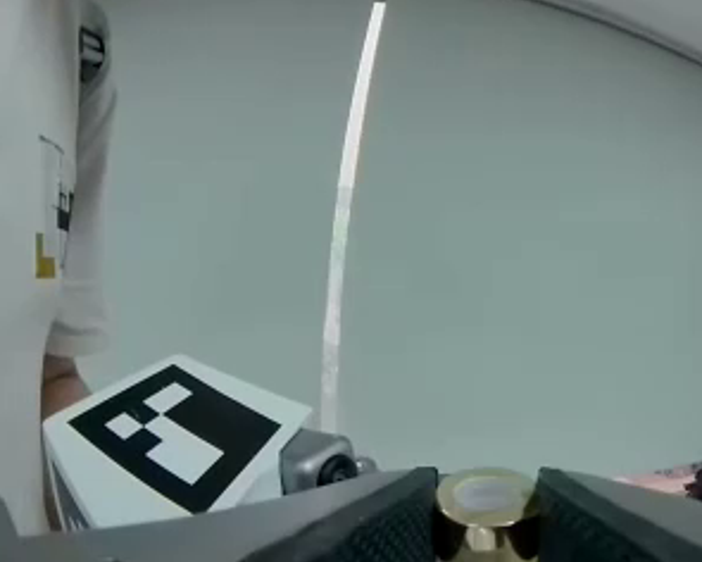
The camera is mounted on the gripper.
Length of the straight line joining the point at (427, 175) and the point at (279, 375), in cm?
approximately 76.1 cm
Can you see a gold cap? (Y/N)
Y
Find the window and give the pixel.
window not visible
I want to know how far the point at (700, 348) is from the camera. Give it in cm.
approximately 94.6 cm
